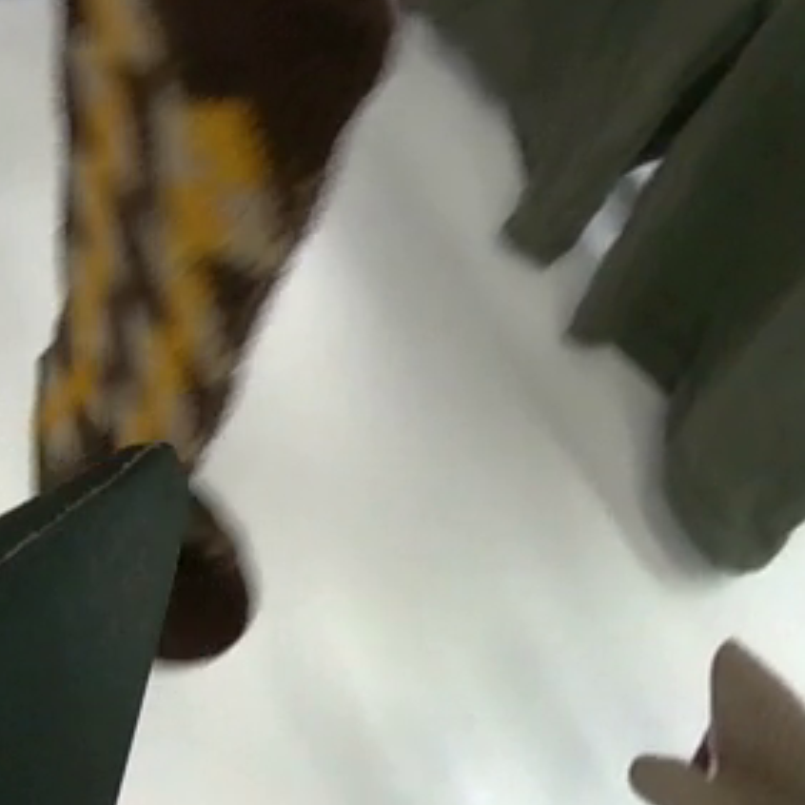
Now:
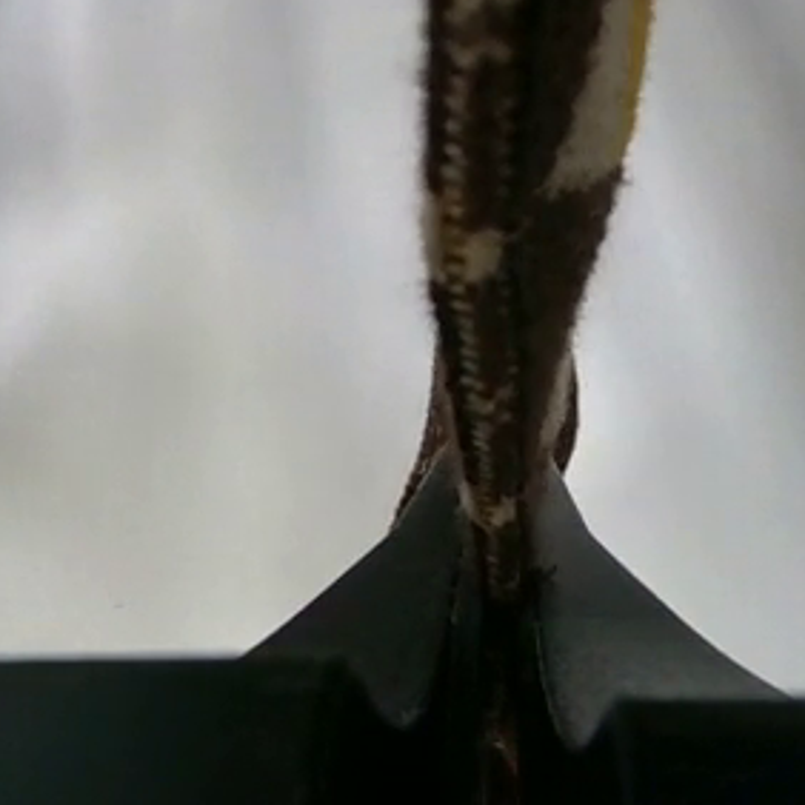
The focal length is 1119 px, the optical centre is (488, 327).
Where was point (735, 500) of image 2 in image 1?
[388, 434]
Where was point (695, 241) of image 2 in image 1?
[335, 259]
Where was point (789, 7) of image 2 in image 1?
hidden
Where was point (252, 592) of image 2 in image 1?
hidden
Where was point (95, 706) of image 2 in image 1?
on the gripper
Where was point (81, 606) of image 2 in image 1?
out of view
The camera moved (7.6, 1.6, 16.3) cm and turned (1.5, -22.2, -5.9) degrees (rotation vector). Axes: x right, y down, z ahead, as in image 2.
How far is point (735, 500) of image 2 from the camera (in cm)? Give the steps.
Match in image 1: (388, 434)
Lens distortion: small
Without the rotation = (388, 434) rotated by (-1.5, 22.2, 5.9) degrees = (819, 481)
Parallax in x = 819 − 735 = 84 px
Pixels from centre = 819 − 488 = 331 px
Depth = (focal length × move right − pixels from centre × move ahead) ÷ parallax = (1119 × 7.6 − 331 × 16.3) ÷ 84 = (8504.4 − 5395.3) ÷ 84 = 3109.1 ÷ 84 = 37.0 cm
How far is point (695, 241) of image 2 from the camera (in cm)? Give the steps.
Match in image 1: (335, 259)
Lens distortion: small
Without the rotation = (335, 259) rotated by (-1.5, 22.2, 5.9) degrees = (781, 295)
Parallax in x = 781 − 695 = 86 px
Pixels from centre = 781 − 488 = 293 px
Depth = (focal length × move right − pixels from centre × move ahead) ÷ parallax = (1119 × 7.6 − 293 × 16.3) ÷ 86 = (8504.4 − 4775.9) ÷ 86 = 3728.5 ÷ 86 = 43.4 cm
